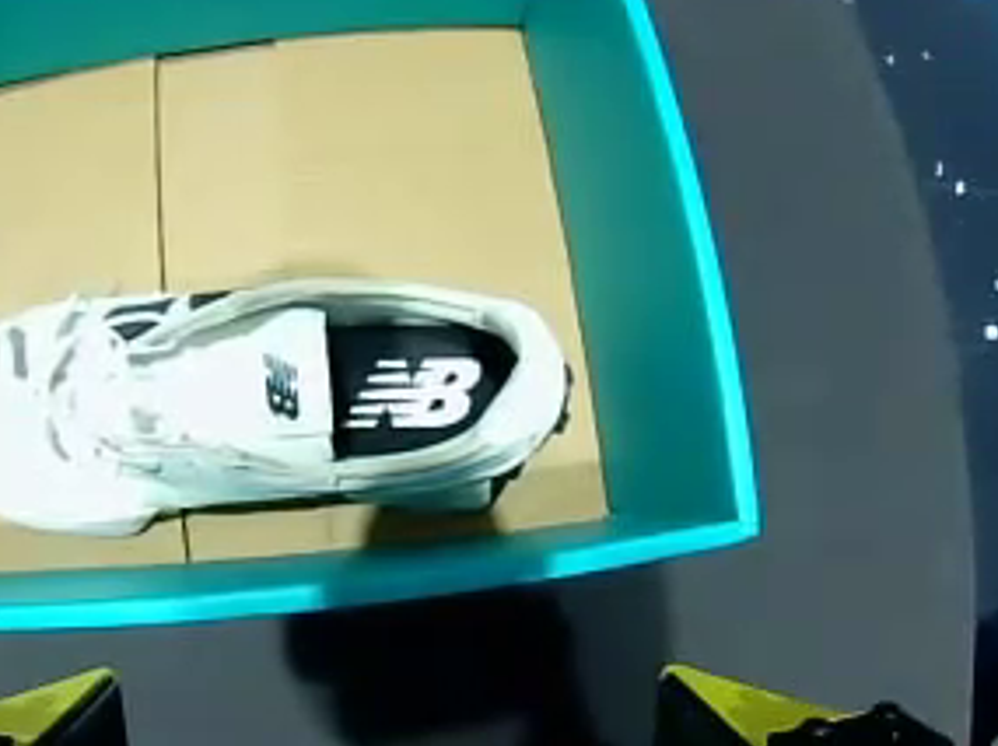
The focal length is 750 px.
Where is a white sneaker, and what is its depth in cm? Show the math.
Pixel: (239, 401)
Opposite edges: (231, 290), (246, 507)
Apparent size = √((246 − 231)² + (507 − 290)²) = 218 px
Real size ≈ 8.0 cm
Depth = focal length × real size ÷ apparent size = 750 × 8.0 ÷ 218 = 27.5 cm
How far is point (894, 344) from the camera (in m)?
0.391
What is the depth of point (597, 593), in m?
0.364
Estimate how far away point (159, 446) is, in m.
0.258
